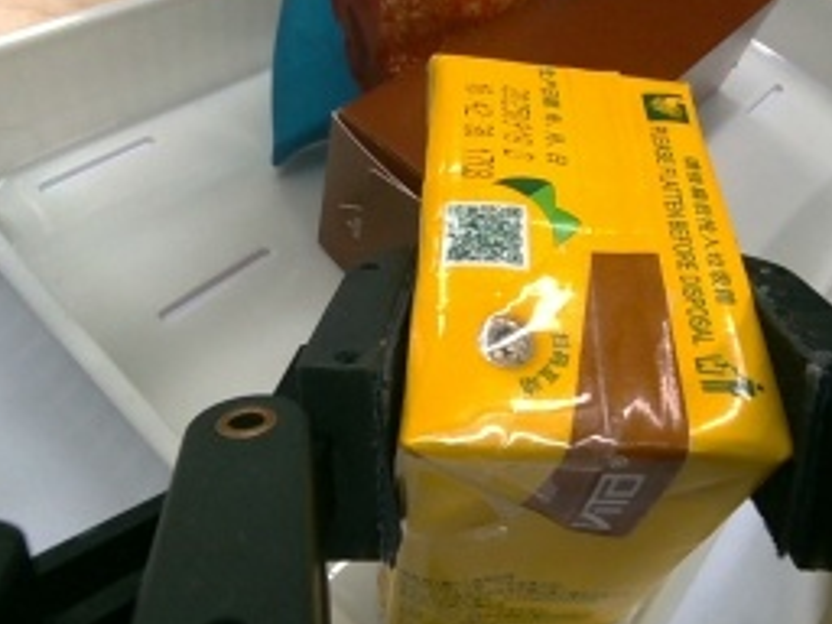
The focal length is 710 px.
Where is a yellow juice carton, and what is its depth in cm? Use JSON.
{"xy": [593, 437], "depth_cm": 7.4}
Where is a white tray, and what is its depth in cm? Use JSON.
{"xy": [69, 147], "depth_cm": 20.6}
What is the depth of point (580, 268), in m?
0.087
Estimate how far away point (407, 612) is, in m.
0.125
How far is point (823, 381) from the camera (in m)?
0.074
